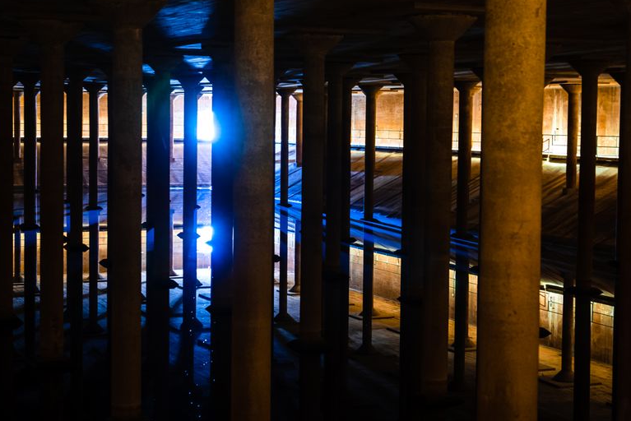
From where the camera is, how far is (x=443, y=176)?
46.2 ft

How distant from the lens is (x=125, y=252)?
11978 mm

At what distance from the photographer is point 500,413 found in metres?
5.86

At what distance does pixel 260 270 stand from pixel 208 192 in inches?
1476

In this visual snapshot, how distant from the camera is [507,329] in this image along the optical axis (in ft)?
19.0

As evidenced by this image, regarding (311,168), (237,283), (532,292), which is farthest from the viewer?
(311,168)

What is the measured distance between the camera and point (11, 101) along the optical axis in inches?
735

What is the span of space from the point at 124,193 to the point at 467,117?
739 inches

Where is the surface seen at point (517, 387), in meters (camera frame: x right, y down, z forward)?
(1.30, 1.14, 5.85)

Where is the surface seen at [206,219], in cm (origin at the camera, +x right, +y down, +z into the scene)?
(-472, 41, 3945)

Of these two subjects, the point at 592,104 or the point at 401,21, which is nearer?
the point at 401,21

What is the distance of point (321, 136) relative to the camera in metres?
16.8

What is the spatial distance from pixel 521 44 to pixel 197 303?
16791mm

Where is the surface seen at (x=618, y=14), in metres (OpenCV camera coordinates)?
(4.59, -2.97, 13.71)

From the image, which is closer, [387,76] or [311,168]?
[311,168]

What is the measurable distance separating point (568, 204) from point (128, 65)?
1961 centimetres

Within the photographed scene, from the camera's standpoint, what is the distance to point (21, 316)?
63.9 feet

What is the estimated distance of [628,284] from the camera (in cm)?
1137

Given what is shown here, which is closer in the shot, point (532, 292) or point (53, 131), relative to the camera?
point (532, 292)

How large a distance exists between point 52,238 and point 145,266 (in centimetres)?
1388

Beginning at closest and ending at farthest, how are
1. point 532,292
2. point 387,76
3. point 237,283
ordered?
point 532,292 < point 237,283 < point 387,76

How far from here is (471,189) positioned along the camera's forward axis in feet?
109

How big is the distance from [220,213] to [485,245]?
1407cm
